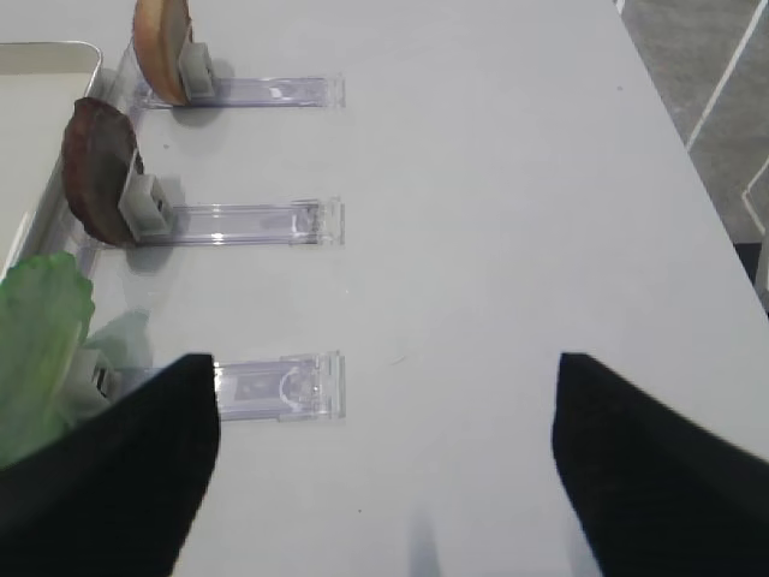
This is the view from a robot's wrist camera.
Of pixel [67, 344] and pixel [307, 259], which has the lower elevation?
pixel [307, 259]

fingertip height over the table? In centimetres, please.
20.3

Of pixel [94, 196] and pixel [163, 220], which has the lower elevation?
pixel [163, 220]

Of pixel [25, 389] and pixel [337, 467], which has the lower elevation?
pixel [337, 467]

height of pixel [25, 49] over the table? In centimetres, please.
2.0

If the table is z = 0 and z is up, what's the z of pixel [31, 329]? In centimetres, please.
7.9

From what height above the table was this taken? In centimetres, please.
31.7

